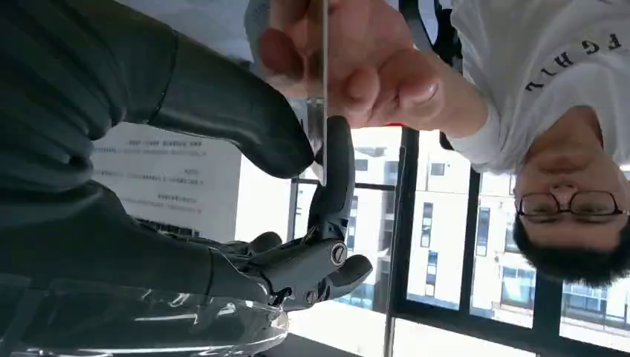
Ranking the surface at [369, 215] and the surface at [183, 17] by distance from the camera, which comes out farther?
surface at [369, 215]

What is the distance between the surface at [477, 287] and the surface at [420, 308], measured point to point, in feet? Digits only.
1.8

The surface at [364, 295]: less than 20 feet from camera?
Yes.

